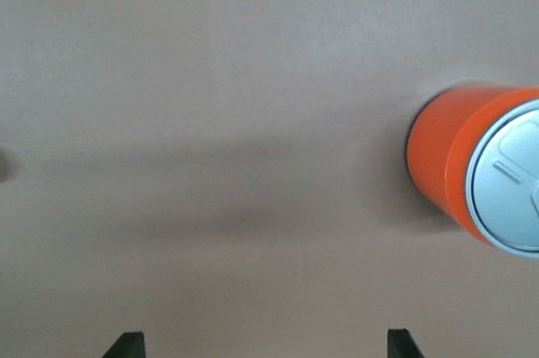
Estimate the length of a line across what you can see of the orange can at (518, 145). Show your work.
Real span ~ 17.1 cm
Edges: (515, 253), (521, 86)
Apparent span = sqrt((521 - 515)**2 + (253 - 86)**2) = 167 px
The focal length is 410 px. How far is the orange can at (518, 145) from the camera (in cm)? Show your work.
Depth = focal length * real span / apparent span = 410 * 17.1 / 167 = 42.0 cm
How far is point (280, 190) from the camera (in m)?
0.62
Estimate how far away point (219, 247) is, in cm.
64.1
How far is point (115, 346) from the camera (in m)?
0.16
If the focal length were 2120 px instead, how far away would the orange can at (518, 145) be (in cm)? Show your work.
Depth = focal length * real span / apparent span = 2120 * 17.1 / 167 = 217.1 cm
